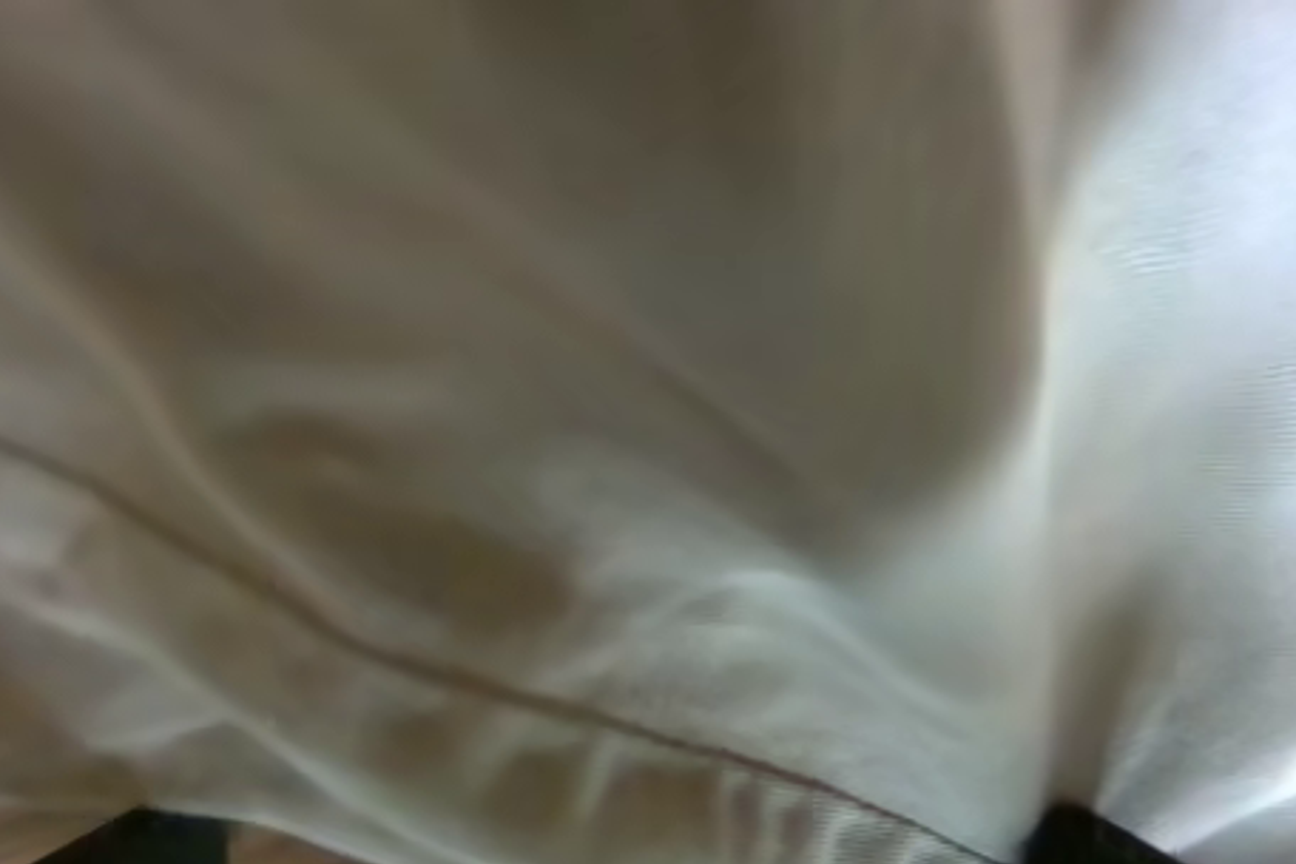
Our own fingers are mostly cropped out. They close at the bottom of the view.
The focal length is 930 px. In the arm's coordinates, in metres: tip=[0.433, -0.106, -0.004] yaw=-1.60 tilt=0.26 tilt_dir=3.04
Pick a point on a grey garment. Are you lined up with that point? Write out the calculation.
Grey garment: at (609, 456)
Spot straight below the gripper: (625, 837)
Gap right in the picture ≈ -0.001 m
Gap up in the picture ≈ 0.047 m
Picture right, in the arm's axes = (cos(yaw), sin(yaw)) = (cos(-1.60), sin(-1.60)) = (-0.029, -1.000)
Picture up, in the arm's axes = (-sin(yaw), cos(yaw)) = (1.000, -0.029)
Move = gap right × picture right + gap up × picture up = -0.001 × (-0.029, -1.000) + 0.047 × (1.000, -0.029) = (0.047, 0.000) m
New position = tip + move = (0.433, -0.106) + (0.047, 0.000) = (0.480, -0.106) m
Distance to move = √(0.047² + 0.000²) = 0.047 m
Lined up (within 0.02 m)? 0.047 ≥ 0.02, so no
